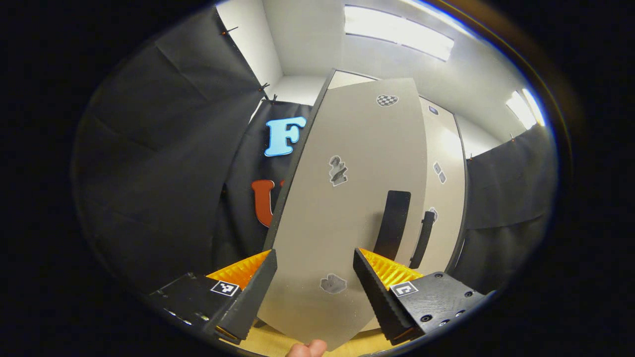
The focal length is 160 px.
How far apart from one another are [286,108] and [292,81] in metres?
1.123

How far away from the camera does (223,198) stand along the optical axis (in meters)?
0.862

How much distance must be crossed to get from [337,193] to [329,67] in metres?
2.238

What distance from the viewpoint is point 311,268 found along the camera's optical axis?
10.56 inches

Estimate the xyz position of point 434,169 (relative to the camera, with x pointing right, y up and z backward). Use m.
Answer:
(0.303, 0.035, -0.347)

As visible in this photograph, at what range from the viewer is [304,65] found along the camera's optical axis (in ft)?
5.431

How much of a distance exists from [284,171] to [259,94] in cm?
74.0

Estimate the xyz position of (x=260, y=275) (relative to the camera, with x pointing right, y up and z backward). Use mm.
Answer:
(-46, -83, -97)

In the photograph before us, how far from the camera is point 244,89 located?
32.46 inches

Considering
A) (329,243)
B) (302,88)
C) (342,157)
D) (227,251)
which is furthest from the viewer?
(302,88)

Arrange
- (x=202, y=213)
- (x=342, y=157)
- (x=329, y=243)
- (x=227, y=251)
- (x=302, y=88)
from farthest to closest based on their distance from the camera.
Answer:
(x=302, y=88) → (x=227, y=251) → (x=202, y=213) → (x=342, y=157) → (x=329, y=243)

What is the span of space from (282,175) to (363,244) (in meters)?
0.825

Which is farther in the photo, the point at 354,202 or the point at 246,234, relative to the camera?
the point at 246,234

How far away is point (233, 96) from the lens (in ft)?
2.468

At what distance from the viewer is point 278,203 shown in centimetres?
34.9

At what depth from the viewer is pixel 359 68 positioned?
5.010 feet

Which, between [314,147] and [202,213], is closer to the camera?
[314,147]

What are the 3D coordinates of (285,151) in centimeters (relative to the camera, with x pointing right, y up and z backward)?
(-23.3, 22.4, -102.4)

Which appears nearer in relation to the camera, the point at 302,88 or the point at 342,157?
the point at 342,157

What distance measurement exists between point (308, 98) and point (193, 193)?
5.640 ft

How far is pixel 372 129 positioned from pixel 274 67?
7.056 feet

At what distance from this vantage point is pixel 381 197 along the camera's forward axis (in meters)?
0.258

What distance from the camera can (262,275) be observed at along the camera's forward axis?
0.100 metres
